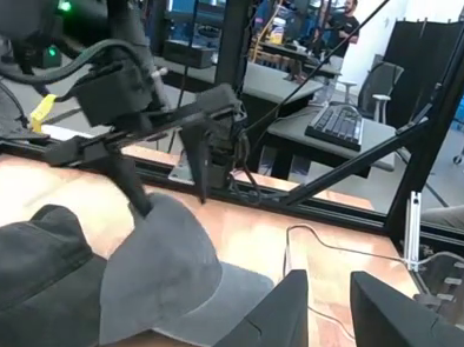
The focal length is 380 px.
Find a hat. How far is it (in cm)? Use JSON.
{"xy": [187, 294], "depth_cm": 38.9}
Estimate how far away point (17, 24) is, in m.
0.272
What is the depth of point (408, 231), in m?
0.712
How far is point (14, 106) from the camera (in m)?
2.285
